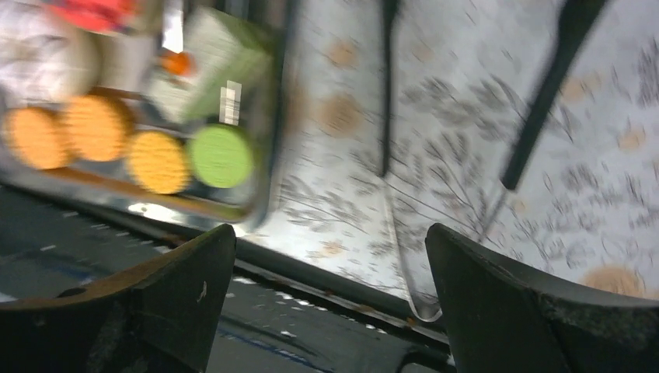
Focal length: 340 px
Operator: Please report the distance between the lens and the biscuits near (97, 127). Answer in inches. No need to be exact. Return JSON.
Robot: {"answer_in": 9}
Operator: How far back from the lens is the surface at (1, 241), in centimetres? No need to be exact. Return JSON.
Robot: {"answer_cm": 30}
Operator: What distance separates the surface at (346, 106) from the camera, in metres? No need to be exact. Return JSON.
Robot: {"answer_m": 0.22}
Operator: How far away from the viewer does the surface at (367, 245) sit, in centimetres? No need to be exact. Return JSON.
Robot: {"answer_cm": 25}
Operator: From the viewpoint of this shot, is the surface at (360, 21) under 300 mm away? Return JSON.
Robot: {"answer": true}
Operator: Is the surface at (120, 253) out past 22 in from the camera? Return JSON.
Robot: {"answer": false}
